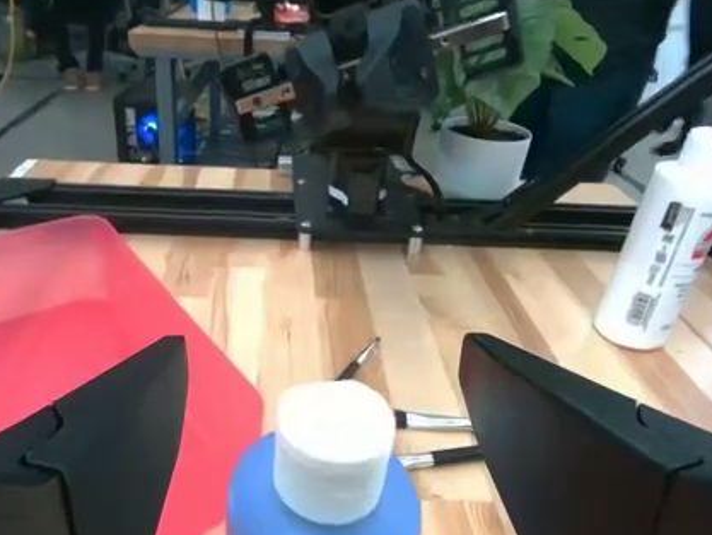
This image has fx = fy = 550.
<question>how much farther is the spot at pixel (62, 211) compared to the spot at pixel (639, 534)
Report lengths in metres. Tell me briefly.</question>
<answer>0.445 m behind.</answer>
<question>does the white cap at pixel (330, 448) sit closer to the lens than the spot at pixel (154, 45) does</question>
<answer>yes</answer>
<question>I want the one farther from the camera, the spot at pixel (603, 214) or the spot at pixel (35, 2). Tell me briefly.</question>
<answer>the spot at pixel (35, 2)</answer>
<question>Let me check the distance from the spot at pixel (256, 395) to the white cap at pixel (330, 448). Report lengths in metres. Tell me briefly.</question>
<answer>Somewhere around 0.147 m.</answer>
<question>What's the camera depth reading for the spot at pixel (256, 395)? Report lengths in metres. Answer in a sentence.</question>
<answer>It's 0.260 m away.</answer>
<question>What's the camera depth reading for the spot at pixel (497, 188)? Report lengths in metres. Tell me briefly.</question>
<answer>Looks like 0.622 m.</answer>
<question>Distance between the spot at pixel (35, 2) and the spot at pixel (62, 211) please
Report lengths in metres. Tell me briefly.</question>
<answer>About 4.028 m apart.</answer>
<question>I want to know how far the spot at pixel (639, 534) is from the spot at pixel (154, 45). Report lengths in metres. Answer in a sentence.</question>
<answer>I'd say 1.757 m.</answer>
